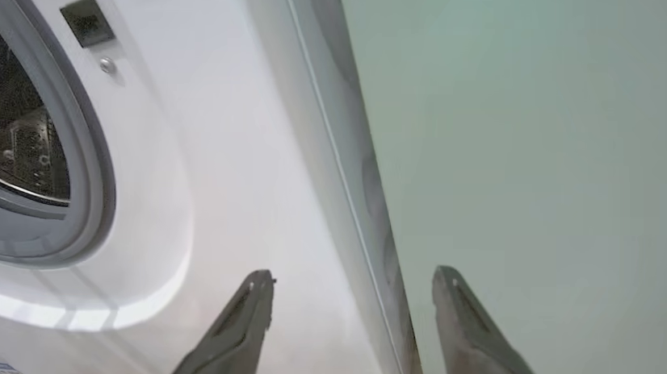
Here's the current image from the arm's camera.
Taking depth into account, what's the distance between the point at (x=627, y=126) and the point at (x=28, y=268) in inches? Number only. -> 20.1
What is the depth value of the point at (x=250, y=56) in inches? Number only. -> 7.6
How do the point at (x=28, y=268) and the point at (x=627, y=126) compare, which is closer to the camera? -> point at (x=627, y=126)
Say the depth of the point at (x=494, y=296). (in inches) Number only. -> 10.6
Which of the point at (x=145, y=264) and the point at (x=601, y=181) is at the greater distance from the camera? -> point at (x=145, y=264)
i need the depth for the point at (x=605, y=268)
(in inches) Number only. -> 9.3
What's the spatial distance between the point at (x=605, y=268) and the point at (x=145, y=264) in inches? Number only. -> 14.0
